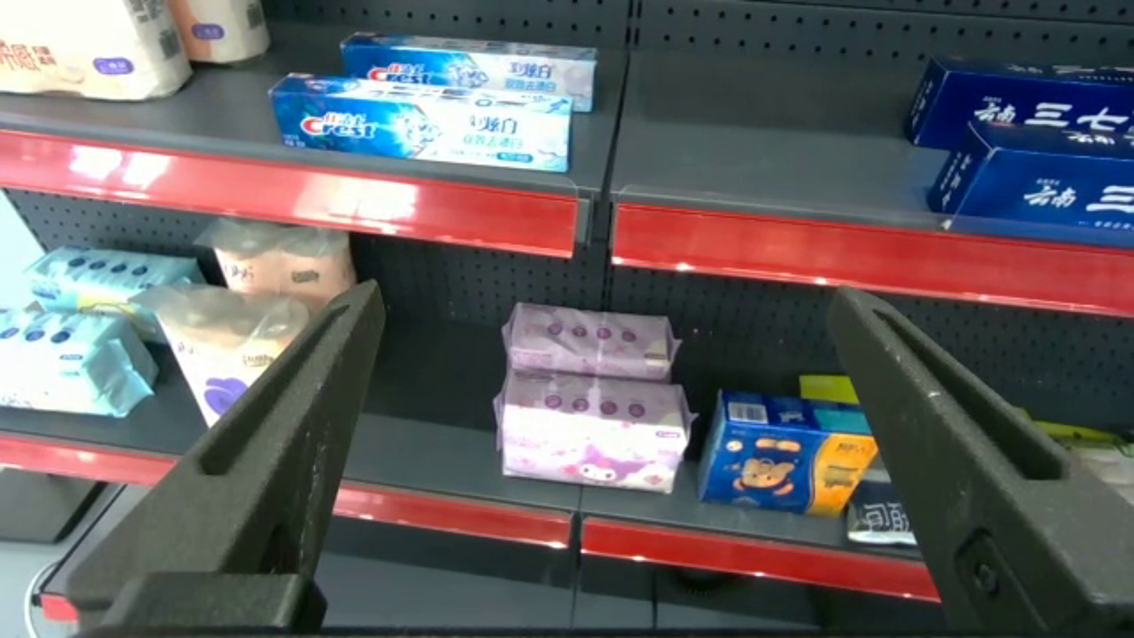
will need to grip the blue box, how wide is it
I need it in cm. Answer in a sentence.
I'd put it at 16.7 centimeters.
